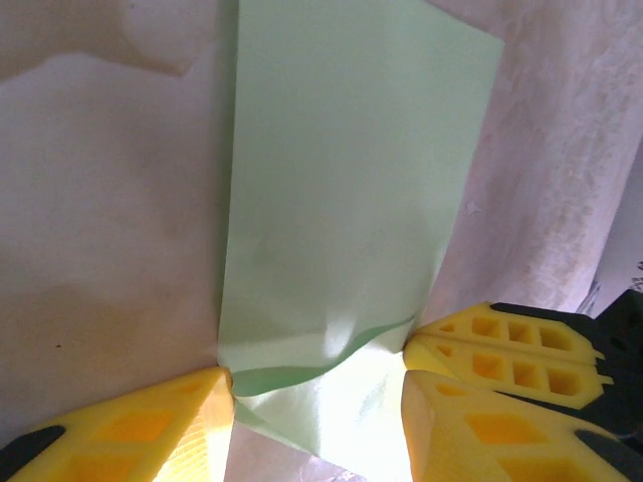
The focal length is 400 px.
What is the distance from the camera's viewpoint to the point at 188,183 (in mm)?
73

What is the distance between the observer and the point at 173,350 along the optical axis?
82 mm

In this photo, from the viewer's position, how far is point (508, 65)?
0.499ft

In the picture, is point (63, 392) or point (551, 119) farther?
point (551, 119)

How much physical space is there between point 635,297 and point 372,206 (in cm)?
12.6

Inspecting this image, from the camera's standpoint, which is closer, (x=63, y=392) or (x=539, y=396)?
(x=63, y=392)

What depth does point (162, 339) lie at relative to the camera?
0.079 metres

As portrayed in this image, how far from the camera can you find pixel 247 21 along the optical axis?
0.233 ft

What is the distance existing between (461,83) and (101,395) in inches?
5.27

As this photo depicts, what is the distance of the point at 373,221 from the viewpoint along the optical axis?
119mm

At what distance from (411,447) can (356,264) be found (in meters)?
0.051

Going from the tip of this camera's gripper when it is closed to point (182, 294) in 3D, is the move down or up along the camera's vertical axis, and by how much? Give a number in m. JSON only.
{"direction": "up", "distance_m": 0.024}

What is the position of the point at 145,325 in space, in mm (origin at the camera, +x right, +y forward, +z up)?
(-32, 75, -16)

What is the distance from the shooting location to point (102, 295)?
6.8 centimetres

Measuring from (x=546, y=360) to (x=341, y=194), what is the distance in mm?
97

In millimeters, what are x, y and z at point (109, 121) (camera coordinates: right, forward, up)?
(-32, 60, 19)

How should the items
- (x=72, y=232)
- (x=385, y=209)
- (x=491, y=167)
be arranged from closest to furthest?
(x=72, y=232) → (x=385, y=209) → (x=491, y=167)

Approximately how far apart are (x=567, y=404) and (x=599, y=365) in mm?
24

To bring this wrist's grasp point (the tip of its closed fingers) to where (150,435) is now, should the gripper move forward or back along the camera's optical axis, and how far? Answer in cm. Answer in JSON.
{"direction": "back", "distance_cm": 2.3}

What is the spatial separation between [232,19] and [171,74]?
0.015 m

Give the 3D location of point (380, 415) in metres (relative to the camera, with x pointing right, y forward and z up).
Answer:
(0.027, 0.161, -0.070)

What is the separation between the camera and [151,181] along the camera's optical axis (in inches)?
2.67

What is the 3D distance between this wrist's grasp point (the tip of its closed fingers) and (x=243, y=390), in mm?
20

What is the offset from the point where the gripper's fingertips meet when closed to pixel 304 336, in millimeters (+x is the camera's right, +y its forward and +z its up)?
(-4, 17, 8)

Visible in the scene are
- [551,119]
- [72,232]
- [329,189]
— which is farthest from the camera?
[551,119]

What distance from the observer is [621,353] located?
14.1 centimetres
